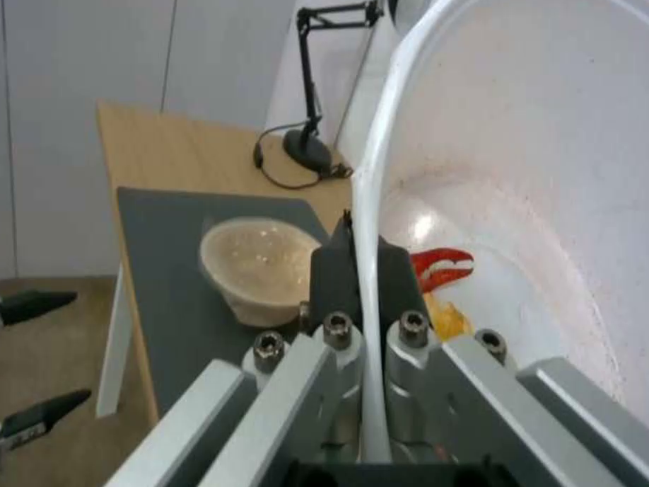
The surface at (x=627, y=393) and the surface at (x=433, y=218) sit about 13.1 cm from each other.
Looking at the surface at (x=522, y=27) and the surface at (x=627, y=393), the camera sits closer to the surface at (x=522, y=27).
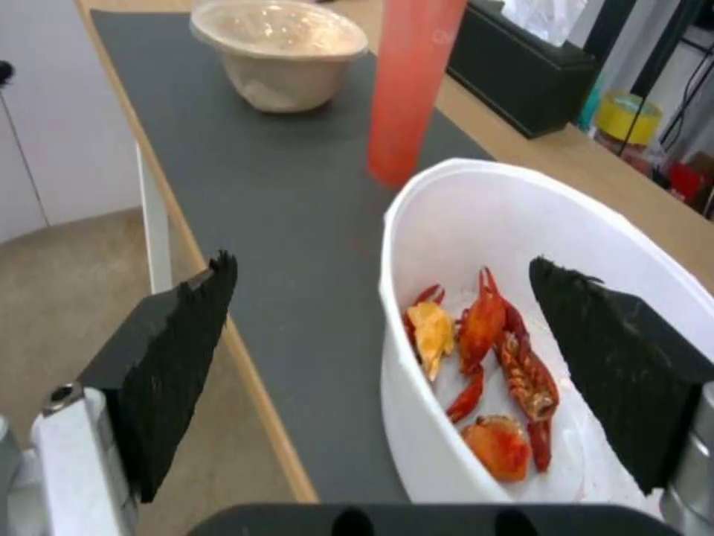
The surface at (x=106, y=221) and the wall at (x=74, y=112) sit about 29.7 cm from each other.
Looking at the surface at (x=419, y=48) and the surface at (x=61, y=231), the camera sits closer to the surface at (x=419, y=48).
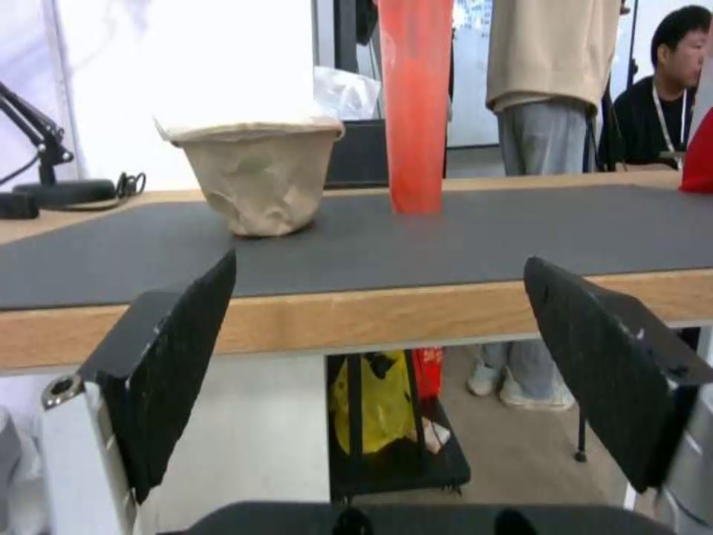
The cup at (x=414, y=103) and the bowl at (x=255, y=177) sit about 17.7 cm from each other.
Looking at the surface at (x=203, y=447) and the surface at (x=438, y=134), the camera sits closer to the surface at (x=438, y=134).
